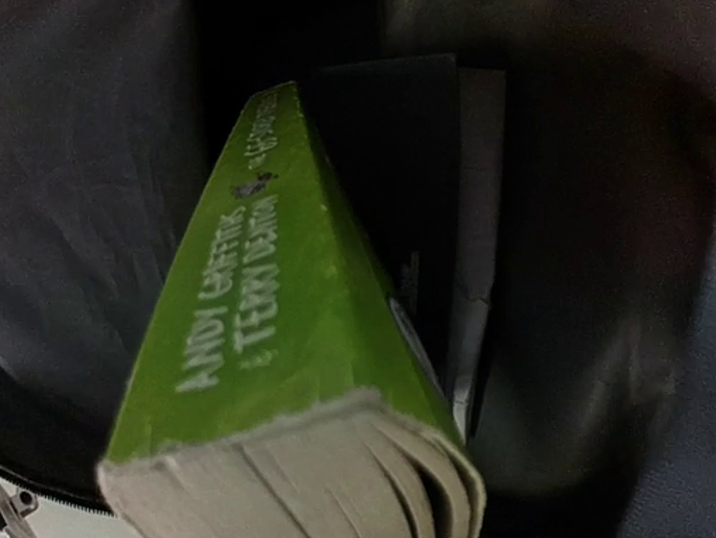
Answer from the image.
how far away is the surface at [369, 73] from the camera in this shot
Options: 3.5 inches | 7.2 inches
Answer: 7.2 inches
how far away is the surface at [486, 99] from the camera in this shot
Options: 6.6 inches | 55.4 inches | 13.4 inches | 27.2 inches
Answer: 6.6 inches
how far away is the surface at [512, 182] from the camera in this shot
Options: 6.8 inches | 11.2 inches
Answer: 6.8 inches
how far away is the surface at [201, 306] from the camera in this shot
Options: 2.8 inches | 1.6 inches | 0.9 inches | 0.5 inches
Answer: 2.8 inches
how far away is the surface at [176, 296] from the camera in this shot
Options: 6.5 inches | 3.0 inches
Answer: 3.0 inches
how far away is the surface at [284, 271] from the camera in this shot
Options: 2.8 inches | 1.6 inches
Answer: 2.8 inches
